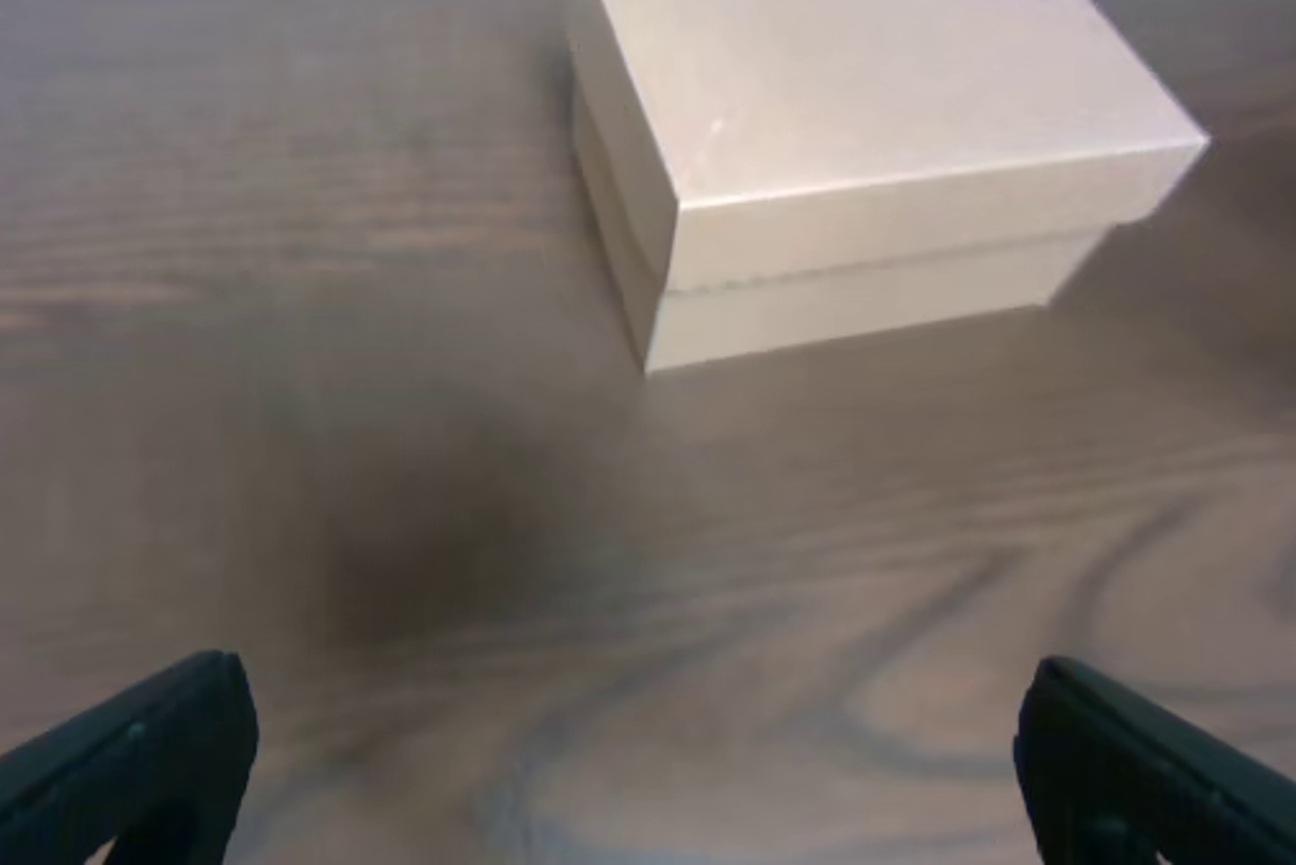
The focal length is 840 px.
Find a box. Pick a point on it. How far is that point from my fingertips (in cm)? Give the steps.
Where the fingertips would meet: at (621, 698), depth ~ 9.5 cm
Box: at (876, 124), depth ~ 27.0 cm
Ahead = object depth - fingertip depth = 27.0 - 9.5 = 17.5 cm
Right of the fingertips ~ 8.1 cm
Down from the fingertips ~ -12.4 cm
Distance = sqrt(ahead**2 + right**2 + down**2) = sqrt(17.5**2 + 8.1**2 + (-12.4)**2) = 22.9 cm
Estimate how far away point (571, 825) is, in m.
0.251
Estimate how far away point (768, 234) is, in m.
0.268
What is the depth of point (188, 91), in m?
0.387
